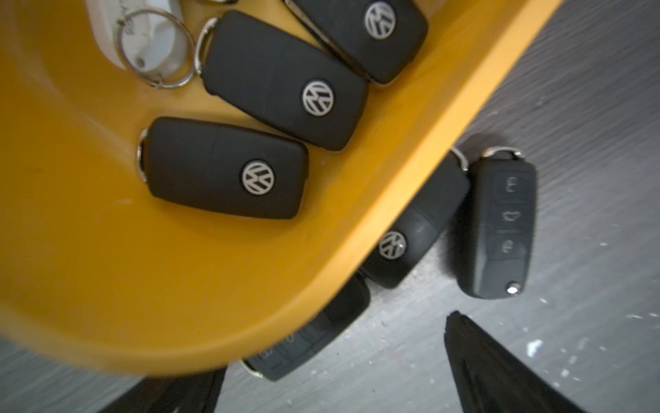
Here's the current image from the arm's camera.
Please tell me the depth of the spot at pixel (344, 82) as seen from the camera.
Answer:
3.6 in.
Q: distance between the spot at pixel (332, 14) and the spot at pixel (116, 134)?
Answer:
3.8 in.
I want to know how far the spot at pixel (164, 12) is from the camera.
Answer:
3.2 in.
the spot at pixel (116, 134) vs the spot at pixel (379, 358), which is further away
Answer:
The spot at pixel (379, 358).
